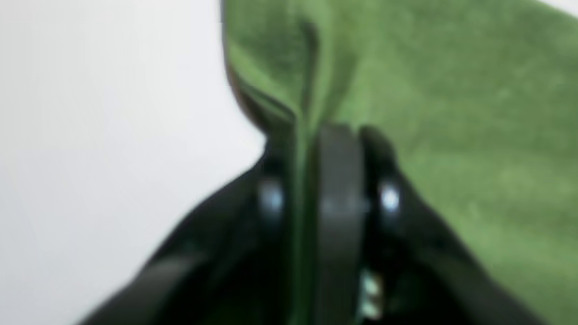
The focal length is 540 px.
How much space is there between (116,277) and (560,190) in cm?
10.7

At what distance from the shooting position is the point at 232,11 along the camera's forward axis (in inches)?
5.20

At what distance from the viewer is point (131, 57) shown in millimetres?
136

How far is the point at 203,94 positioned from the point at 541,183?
0.08 meters

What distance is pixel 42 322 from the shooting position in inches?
5.04

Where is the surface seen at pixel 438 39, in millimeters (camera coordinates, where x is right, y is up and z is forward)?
(36, 30, 130)

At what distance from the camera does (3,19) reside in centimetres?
14.0

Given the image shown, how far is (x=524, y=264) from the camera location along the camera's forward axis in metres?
0.12

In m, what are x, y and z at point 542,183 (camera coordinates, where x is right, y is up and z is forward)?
(0.060, -0.005, 0.124)

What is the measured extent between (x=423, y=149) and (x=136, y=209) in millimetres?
70

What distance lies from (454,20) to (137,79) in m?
0.08

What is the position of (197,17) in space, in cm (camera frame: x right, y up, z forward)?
(-2.2, 3.6, 13.6)

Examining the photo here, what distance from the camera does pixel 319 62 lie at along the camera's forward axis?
123 millimetres

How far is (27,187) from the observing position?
5.24 inches

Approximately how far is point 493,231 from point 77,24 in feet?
0.37

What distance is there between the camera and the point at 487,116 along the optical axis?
0.417 feet

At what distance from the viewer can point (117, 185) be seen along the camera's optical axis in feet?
0.43

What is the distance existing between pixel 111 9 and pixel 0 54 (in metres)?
0.03
